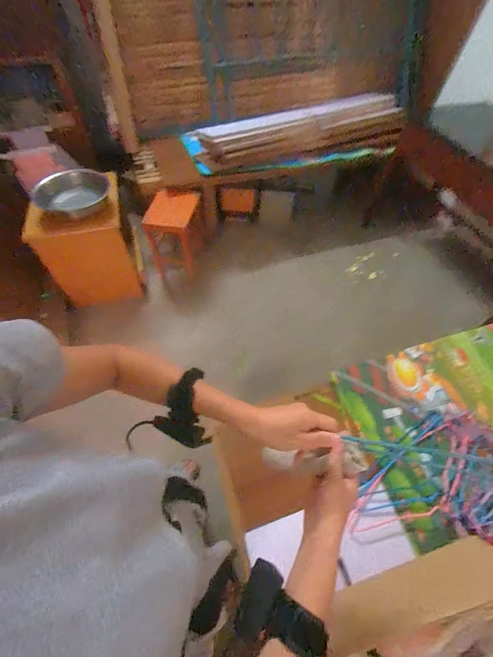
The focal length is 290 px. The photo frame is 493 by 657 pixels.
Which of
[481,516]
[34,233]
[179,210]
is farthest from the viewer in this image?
[179,210]

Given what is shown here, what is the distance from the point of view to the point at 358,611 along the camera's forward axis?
0.50m

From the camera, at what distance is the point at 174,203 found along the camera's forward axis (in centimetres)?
167.3

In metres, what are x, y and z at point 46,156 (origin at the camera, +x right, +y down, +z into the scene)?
(-1.182, -1.015, 1.736)

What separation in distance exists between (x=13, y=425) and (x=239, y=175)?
1938 mm

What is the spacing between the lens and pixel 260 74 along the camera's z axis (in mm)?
1825

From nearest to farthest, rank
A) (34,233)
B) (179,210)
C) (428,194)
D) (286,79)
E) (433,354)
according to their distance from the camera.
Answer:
(433,354), (34,233), (179,210), (286,79), (428,194)

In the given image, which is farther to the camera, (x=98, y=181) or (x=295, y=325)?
(x=295, y=325)

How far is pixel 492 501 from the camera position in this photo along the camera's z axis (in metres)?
0.77

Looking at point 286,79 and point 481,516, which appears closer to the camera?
point 481,516

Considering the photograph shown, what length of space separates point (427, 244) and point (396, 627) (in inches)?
86.17

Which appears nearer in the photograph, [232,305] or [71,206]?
[71,206]

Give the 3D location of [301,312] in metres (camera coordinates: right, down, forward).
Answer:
(0.411, -0.122, 2.203)

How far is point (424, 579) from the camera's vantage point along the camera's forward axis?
1.724 feet

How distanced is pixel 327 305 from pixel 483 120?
4.684ft

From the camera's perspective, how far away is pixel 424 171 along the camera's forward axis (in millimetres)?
2043

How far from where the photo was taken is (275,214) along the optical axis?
6.867 ft

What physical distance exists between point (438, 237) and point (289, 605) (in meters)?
2.33

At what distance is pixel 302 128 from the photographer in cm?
175.7

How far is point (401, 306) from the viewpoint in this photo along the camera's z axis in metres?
2.06

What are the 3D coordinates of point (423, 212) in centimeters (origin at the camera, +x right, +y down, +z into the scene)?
(127.2, -83.5, 211.2)

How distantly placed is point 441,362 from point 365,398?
313 millimetres

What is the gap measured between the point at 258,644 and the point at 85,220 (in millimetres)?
1681
